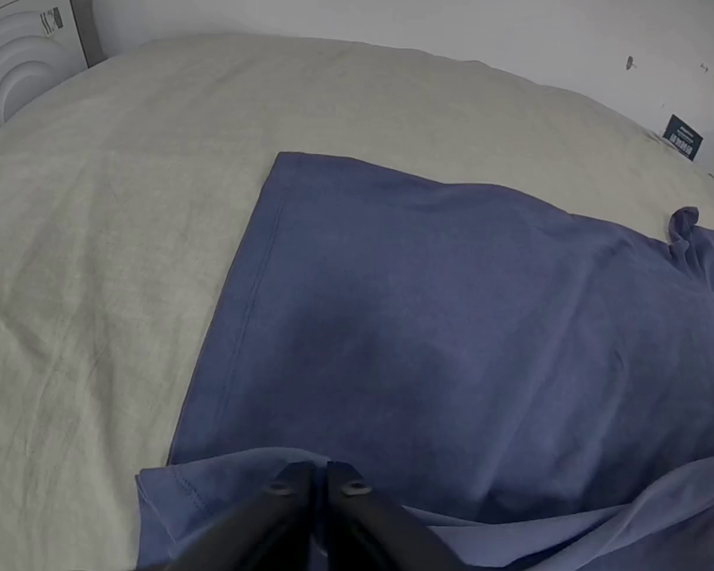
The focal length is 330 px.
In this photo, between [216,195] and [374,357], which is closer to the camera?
[374,357]

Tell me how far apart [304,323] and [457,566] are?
0.136m

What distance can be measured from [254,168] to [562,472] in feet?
0.964

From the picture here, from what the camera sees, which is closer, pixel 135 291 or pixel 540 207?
pixel 135 291

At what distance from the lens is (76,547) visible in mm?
81

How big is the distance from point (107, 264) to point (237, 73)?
0.393 m

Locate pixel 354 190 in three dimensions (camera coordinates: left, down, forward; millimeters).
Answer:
(1, -71, 244)

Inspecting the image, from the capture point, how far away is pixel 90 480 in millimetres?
104

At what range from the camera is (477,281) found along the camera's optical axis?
20.5cm

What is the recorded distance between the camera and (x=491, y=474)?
0.134m

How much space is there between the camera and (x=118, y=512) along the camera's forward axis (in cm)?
9.9

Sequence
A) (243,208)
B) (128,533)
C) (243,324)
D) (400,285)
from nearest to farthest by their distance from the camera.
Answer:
(128,533)
(243,324)
(400,285)
(243,208)

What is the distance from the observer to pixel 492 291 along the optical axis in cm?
20.2

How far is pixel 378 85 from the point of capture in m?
0.422

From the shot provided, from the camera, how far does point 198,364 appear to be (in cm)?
15.0

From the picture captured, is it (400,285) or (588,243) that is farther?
(588,243)

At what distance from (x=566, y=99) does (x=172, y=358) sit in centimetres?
90.3

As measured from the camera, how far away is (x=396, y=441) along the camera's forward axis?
14.0 cm

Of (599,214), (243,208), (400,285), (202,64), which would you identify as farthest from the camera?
(202,64)

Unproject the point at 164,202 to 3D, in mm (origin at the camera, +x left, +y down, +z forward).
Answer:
(143, -67, 220)

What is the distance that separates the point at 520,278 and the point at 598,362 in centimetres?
7.8

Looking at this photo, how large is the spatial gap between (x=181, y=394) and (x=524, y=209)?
0.284 m

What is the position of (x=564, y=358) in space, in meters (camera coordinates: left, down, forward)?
(-0.129, 0.041, 0.178)
